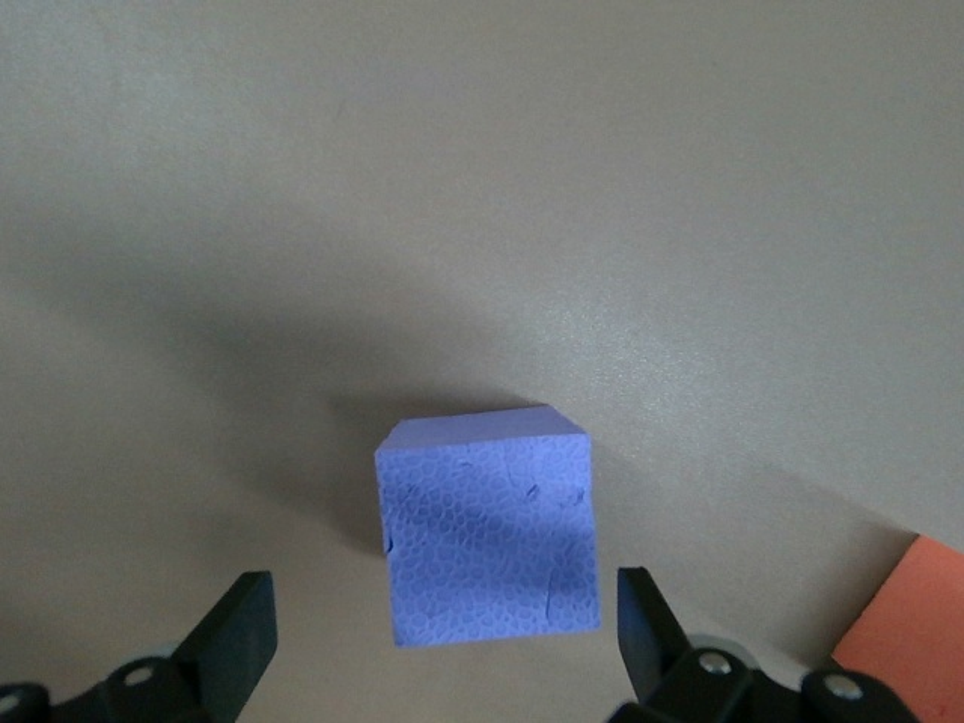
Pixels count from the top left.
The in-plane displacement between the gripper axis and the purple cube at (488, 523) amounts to 0.5 inches to the right and 0.5 inches up.
